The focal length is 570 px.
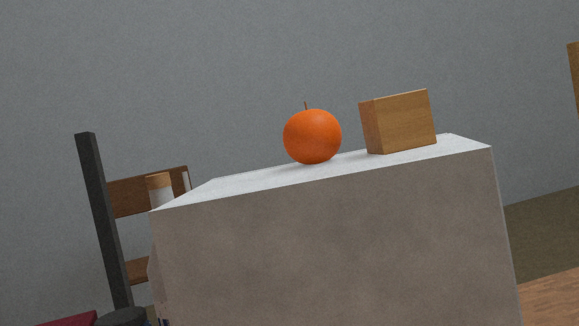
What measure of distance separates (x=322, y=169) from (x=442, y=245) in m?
0.16

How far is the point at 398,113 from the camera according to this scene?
2.006 feet

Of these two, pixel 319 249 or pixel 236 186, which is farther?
pixel 236 186

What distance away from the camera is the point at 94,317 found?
2255mm

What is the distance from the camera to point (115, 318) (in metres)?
0.72

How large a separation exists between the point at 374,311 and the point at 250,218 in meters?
0.14

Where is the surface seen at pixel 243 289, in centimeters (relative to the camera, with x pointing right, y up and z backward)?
(-4.2, -11.7, -52.9)

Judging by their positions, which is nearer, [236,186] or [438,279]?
[438,279]

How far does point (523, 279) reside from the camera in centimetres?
271.3

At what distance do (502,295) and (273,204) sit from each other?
21.7 centimetres

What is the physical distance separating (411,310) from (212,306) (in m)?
0.18

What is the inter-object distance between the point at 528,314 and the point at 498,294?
34.9cm

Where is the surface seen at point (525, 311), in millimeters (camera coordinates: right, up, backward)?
(336, -212, -813)

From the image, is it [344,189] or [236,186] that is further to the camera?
[236,186]

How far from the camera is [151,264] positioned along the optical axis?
0.70m

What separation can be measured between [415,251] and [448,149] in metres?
0.11

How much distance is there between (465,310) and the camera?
507mm

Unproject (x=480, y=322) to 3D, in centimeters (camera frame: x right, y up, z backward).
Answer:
(17.0, -14.1, -50.6)

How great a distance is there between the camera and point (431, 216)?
1.647 feet

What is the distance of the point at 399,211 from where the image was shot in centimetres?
50.5

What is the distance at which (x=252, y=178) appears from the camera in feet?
2.15
